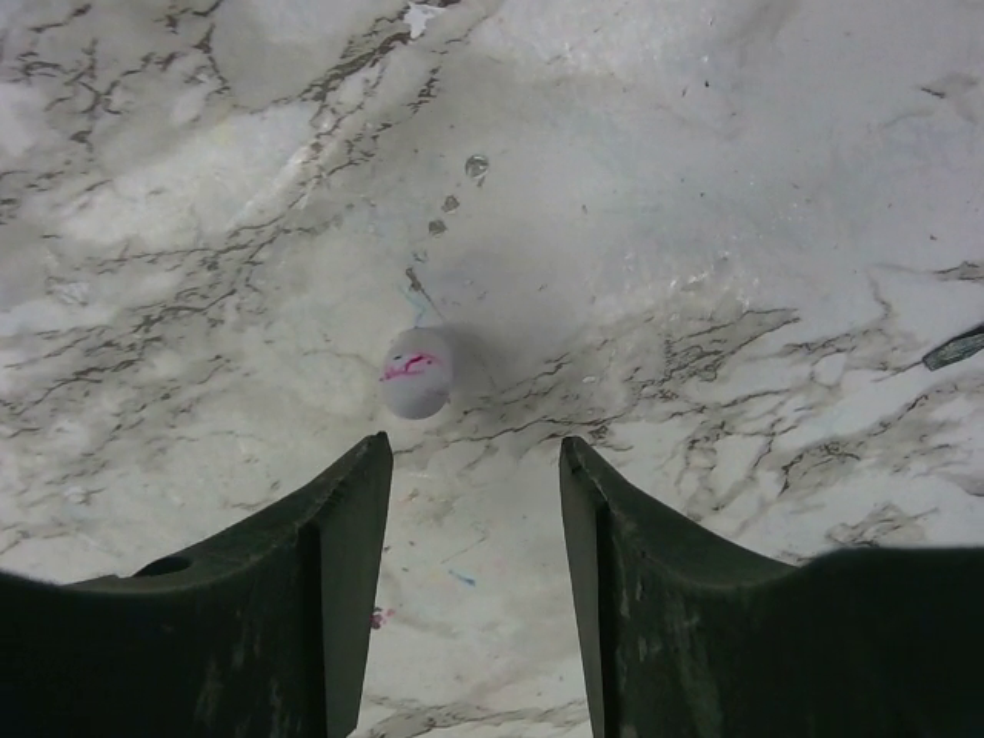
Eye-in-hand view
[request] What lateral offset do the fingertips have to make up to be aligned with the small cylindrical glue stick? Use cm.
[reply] left by 1.4
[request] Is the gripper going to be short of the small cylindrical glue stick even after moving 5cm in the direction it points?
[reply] No
